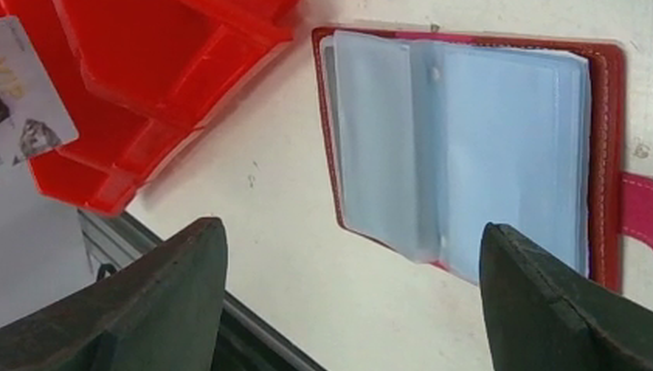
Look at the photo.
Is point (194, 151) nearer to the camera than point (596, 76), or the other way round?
point (596, 76)
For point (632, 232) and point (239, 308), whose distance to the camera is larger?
point (239, 308)
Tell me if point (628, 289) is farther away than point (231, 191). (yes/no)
no
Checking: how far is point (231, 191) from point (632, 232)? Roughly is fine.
about 12 in
